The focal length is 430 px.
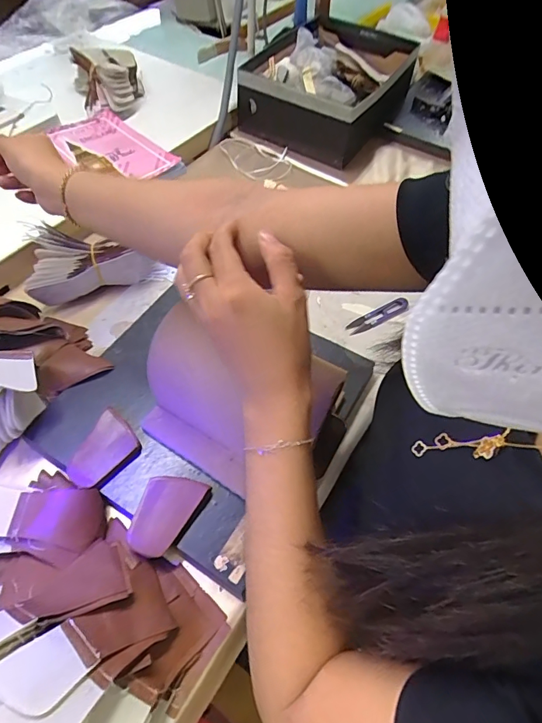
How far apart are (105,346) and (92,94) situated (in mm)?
568

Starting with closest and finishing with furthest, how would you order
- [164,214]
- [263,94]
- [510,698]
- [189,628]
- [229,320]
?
[510,698] < [229,320] < [164,214] < [189,628] < [263,94]

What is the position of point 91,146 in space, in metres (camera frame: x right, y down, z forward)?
(-0.321, -0.385, 0.773)

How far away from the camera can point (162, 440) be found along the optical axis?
486mm

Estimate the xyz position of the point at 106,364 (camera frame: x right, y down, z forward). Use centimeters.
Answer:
(-20.4, 0.3, 53.6)

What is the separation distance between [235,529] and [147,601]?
0.333 ft

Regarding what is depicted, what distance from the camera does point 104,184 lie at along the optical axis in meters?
0.395

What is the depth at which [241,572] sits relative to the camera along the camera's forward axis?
41.7 centimetres

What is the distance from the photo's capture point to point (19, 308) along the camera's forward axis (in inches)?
22.82

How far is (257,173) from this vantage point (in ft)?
2.630

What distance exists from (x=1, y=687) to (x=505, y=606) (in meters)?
0.345

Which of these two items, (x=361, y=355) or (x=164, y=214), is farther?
(x=361, y=355)

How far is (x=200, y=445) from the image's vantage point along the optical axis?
0.474 metres

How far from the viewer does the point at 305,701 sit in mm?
252

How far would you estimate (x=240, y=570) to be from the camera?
1.370 feet

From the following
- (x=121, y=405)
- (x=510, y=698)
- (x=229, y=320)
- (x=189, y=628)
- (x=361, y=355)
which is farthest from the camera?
(x=361, y=355)

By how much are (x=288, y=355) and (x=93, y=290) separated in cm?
44.4

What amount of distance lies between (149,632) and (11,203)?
710 mm

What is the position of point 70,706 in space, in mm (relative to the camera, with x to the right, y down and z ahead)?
(-146, 251, 314)

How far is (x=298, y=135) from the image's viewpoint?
2.695ft

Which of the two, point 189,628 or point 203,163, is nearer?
point 189,628

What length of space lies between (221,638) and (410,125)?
37.51 inches

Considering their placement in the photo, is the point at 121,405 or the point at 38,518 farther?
the point at 121,405
